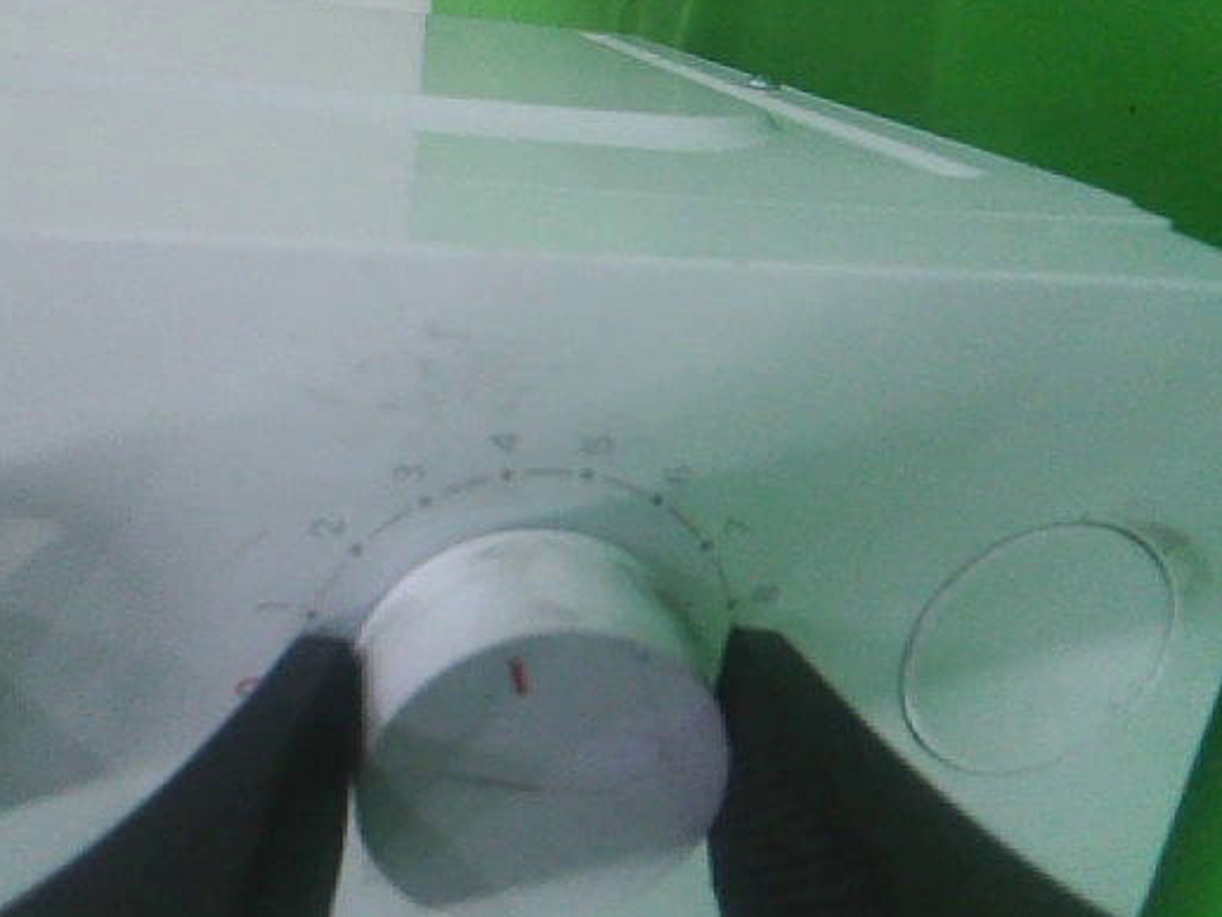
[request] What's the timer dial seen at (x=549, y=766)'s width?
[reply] 0.031 m
